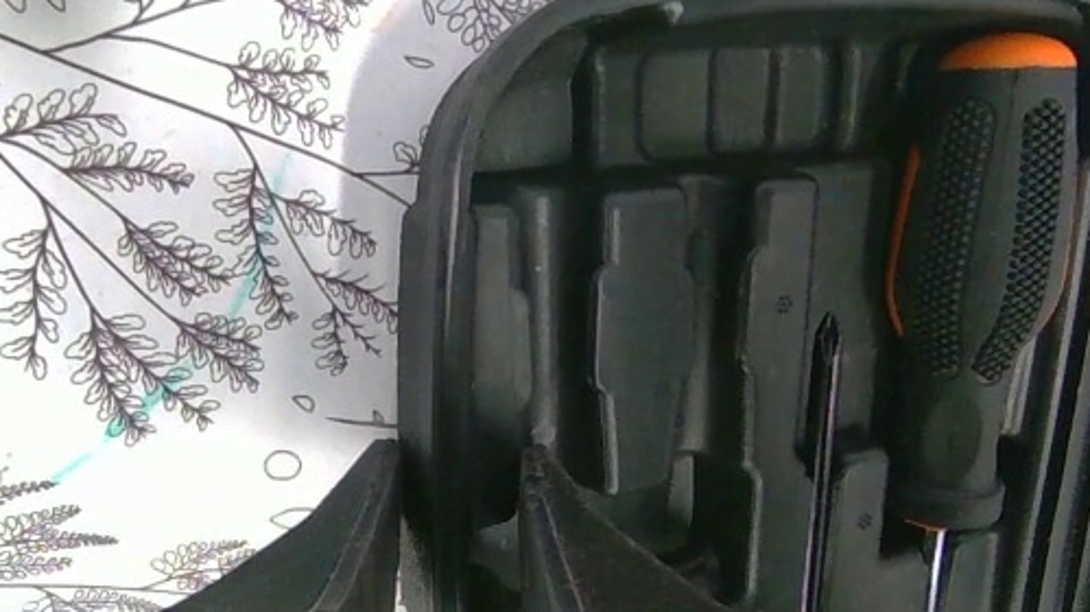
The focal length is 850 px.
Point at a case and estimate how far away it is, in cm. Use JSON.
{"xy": [645, 232], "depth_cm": 13.4}
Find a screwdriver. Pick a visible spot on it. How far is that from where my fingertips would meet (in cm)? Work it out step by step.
Where the fingertips would meet: at (458, 466), depth ≈ 14.9 cm
Screwdriver: at (986, 206), depth ≈ 14.9 cm
Ahead = object depth − fingertip depth = 14.9 − 14.9 = 0.0 cm
Right of the fingertips ≈ 9.3 cm
Down from the fingertips ≈ -4.6 cm
Distance = √(ahead² + right² + down²) = √(0.0² + 9.3² + (-4.6)²) = 10.4 cm
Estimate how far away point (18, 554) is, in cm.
13.4
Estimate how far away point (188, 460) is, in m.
0.140
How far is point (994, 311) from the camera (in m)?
0.155
